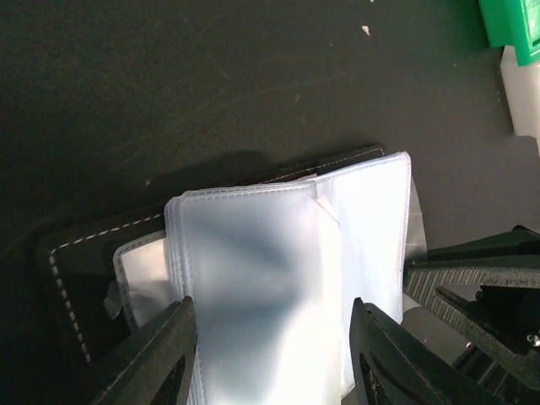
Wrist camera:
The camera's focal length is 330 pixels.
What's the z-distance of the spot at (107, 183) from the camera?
0.086 meters
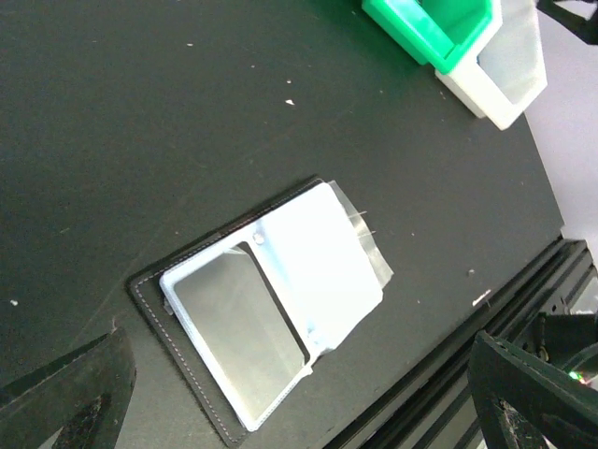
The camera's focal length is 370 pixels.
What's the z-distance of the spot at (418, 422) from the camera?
0.284 meters
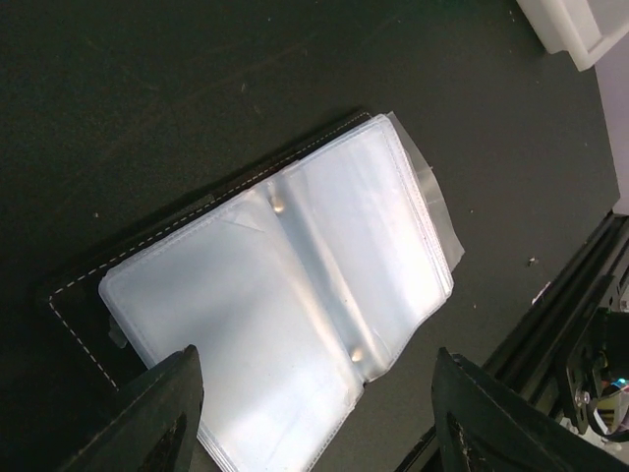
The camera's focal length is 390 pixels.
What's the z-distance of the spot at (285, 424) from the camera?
0.131 meters
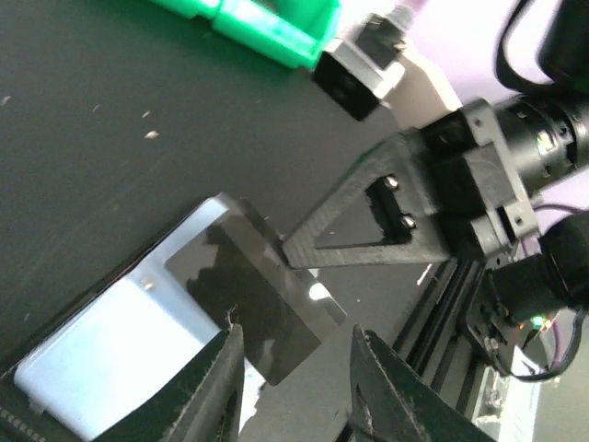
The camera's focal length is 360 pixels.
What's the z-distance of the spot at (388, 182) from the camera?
0.177 meters
